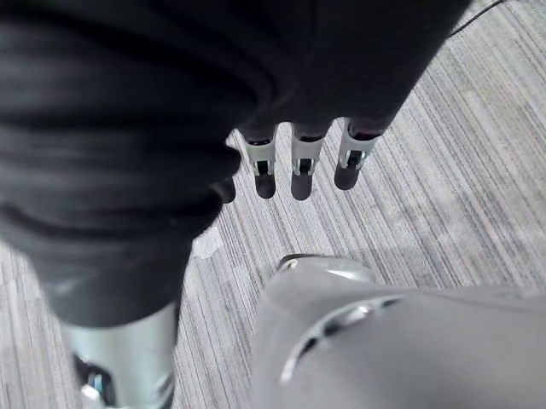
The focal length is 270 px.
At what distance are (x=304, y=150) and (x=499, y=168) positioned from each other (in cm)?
57.6

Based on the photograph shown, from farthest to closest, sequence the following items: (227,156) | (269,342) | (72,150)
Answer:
(269,342) > (227,156) > (72,150)

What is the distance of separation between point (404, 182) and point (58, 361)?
0.922 metres

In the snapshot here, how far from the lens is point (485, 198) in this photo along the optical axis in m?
0.525

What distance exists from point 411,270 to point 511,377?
432 mm

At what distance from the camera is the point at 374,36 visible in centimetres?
6.5

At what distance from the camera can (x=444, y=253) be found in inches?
20.76

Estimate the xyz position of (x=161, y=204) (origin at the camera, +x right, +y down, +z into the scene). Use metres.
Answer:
(-0.023, -0.003, 0.061)

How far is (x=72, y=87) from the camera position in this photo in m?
0.043

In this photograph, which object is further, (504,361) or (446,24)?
(504,361)

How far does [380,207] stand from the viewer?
563mm

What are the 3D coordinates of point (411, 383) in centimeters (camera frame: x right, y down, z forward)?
(8.6, 9.5, 15.4)

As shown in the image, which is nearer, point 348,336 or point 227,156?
point 227,156

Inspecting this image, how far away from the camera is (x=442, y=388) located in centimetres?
14.7

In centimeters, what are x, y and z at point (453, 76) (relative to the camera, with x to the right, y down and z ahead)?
(40.9, -30.1, 56.9)

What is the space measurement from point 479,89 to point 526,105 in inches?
3.68

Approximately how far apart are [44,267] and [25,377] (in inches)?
37.00

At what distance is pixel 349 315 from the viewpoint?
0.164 metres

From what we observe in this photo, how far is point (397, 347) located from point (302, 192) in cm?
12.7

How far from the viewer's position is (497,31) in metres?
0.558

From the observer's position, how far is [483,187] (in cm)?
52.8

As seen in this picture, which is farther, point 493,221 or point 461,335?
point 493,221

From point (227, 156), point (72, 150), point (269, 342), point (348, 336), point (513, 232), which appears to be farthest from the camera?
point (513, 232)
